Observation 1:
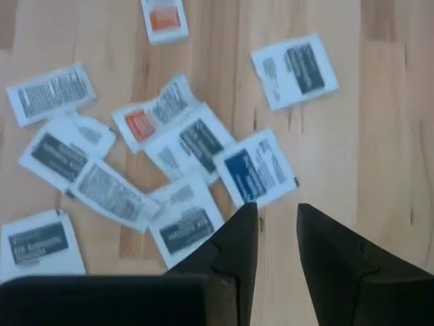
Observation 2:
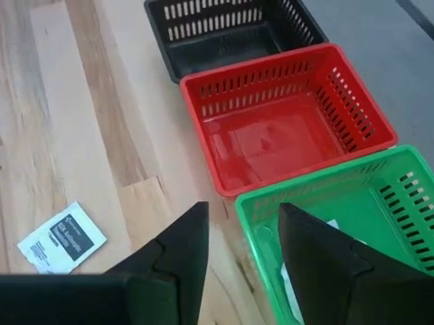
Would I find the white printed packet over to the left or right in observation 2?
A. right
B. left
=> B.
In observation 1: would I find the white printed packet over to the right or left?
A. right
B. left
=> A.
